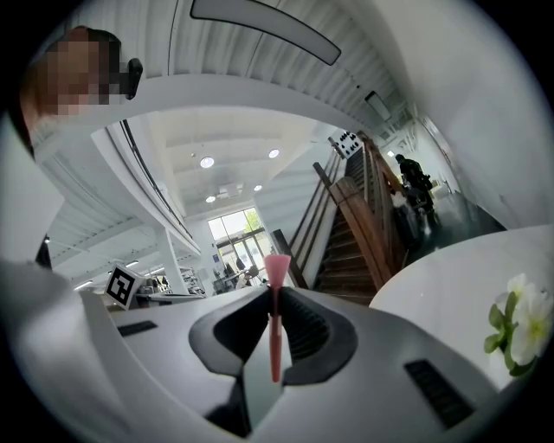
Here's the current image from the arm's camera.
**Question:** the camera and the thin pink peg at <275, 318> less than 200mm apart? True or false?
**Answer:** true

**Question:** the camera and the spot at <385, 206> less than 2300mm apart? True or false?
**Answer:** true

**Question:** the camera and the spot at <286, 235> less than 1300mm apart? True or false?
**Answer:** false

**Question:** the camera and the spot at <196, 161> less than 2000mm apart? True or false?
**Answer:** false

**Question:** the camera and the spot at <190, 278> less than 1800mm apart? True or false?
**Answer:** false

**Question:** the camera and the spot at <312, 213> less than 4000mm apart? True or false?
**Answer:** true

